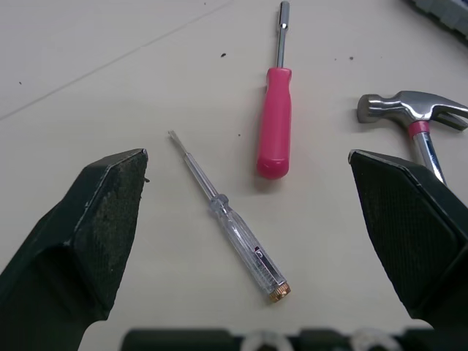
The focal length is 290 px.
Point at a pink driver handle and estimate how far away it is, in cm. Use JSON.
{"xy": [275, 123], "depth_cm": 19.6}
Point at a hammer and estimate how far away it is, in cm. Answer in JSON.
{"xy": [412, 109], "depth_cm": 20.2}
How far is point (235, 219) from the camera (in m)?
0.181
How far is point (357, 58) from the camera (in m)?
0.254
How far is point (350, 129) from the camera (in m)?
0.217
